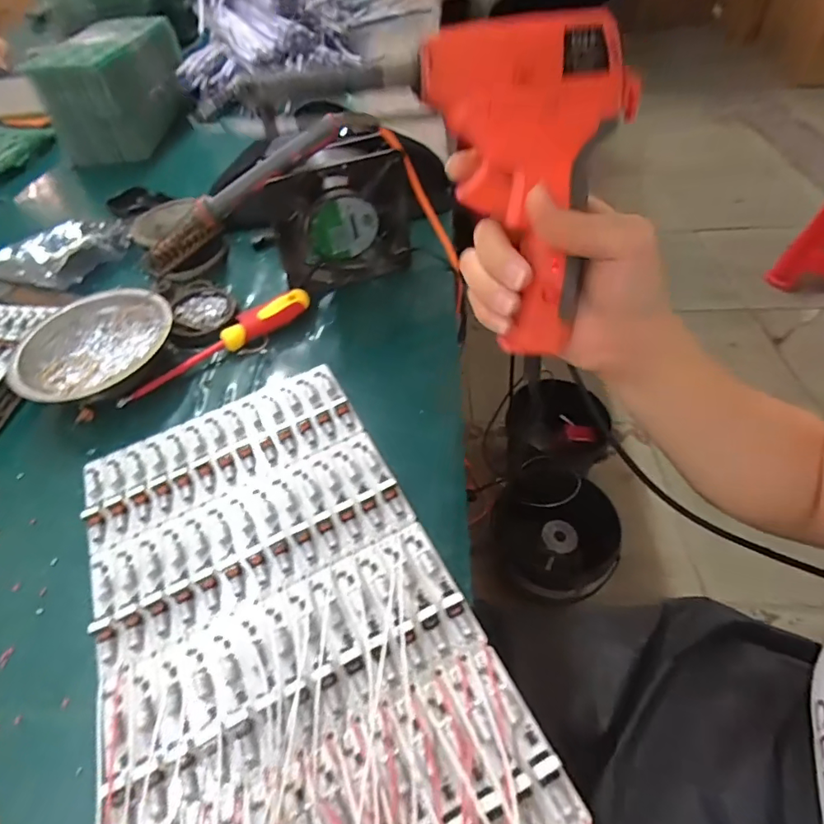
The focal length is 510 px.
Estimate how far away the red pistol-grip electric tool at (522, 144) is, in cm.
23.9
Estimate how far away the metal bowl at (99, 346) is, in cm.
43.6
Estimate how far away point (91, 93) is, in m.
0.767
